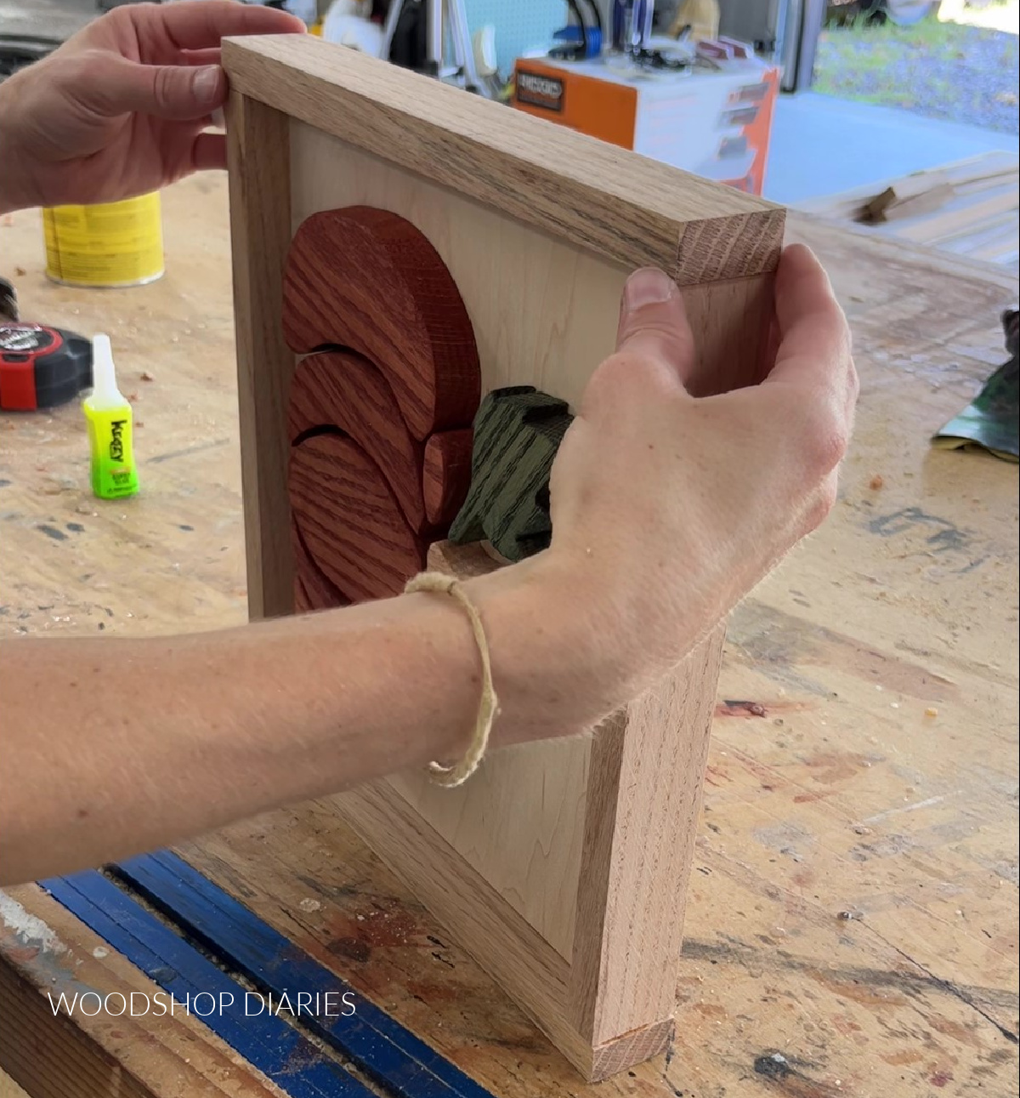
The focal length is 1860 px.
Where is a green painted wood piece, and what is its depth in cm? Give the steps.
Pixel: (512, 471)
Edges: (499, 553), (528, 385)
Apparent size = √((528 - 499)² + (553 - 385)²) = 170 px
Actual size ≈ 6.2 cm
Depth = focal length × actual size / apparent size = 1860 × 6.2 / 170 = 67.8 cm
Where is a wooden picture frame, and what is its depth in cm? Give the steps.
Pixel: (537, 321)
Edges: (430, 82), (607, 1074)
Apparent size = √((607 - 430)² + (1074 - 82)²) = 1008 px
Actual size ≈ 37.9 cm
Depth = focal length × actual size / apparent size = 1860 × 37.9 / 1008 = 69.9 cm
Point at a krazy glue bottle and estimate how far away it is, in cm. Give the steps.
Pixel: (110, 427)
Edges: (99, 335), (116, 497)
Apparent size = √((116 - 99)² + (497 - 335)²) = 163 px
Actual size ≈ 8.8 cm
Depth = focal length × actual size / apparent size = 1860 × 8.8 / 163 = 100.4 cm
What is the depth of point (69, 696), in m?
0.567
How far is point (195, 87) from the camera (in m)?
0.780
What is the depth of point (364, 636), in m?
0.580
